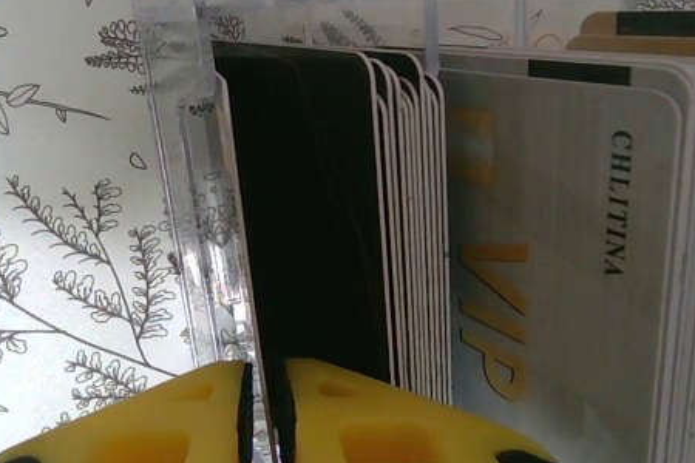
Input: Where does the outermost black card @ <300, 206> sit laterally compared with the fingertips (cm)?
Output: Right 0.5 cm
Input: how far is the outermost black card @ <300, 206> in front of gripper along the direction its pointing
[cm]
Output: ~0.6 cm
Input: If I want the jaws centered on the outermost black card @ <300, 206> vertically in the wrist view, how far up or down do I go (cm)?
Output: Up 2.9 cm
